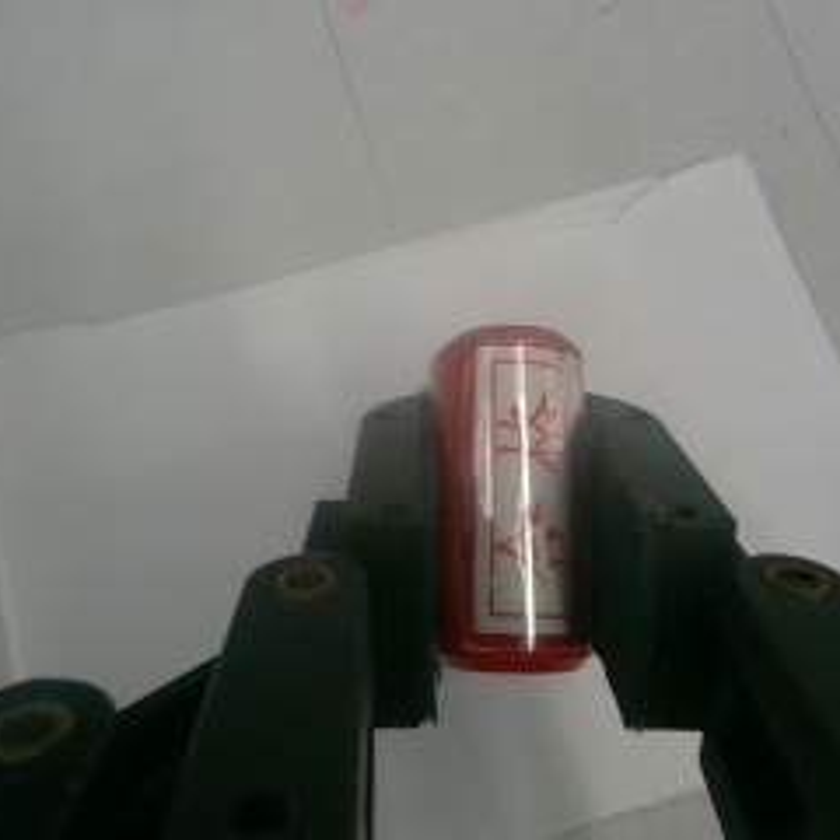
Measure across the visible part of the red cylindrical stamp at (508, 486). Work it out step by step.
Actual size ~ 4.2 cm
Opposite edges: (506, 326), (512, 669)
Size in pixels = sqrt((512 - 506)**2 + (669 - 326)**2) = 343 px
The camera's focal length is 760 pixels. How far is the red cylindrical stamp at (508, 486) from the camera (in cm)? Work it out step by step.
Distance = focal length * actual size / size in pixels = 760 * 4.2 / 343 = 9.3 cm
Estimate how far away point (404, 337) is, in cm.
13.9
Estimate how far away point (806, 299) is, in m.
0.145
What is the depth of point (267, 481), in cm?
13.2
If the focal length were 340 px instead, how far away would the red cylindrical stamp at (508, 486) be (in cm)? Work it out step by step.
Distance = focal length * actual size / size in pixels = 340 * 4.2 / 343 = 4.2 cm
